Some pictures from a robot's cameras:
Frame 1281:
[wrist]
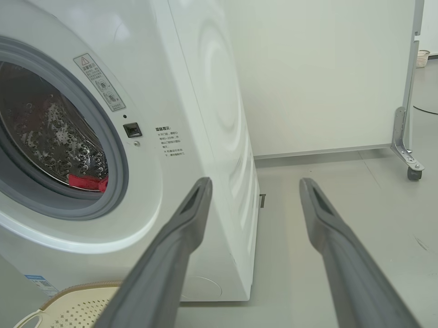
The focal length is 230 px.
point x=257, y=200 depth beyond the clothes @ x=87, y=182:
244 millimetres.
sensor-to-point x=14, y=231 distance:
476 millimetres.
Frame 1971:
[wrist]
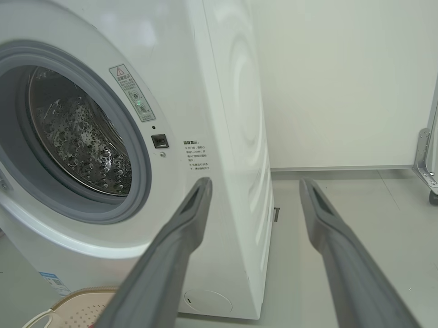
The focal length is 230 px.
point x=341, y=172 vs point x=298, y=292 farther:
Point x=341, y=172.
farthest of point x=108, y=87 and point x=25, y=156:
Point x=25, y=156.
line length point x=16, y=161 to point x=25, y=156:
21 millimetres.
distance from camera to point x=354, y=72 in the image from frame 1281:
695 millimetres.
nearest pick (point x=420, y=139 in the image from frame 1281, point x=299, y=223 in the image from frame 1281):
Point x=299, y=223 in the image from frame 1281.
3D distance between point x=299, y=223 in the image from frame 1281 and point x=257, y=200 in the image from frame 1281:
155 millimetres.
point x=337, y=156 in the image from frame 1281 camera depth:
946 millimetres.
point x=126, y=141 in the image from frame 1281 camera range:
338 millimetres.
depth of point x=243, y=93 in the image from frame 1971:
408 millimetres.
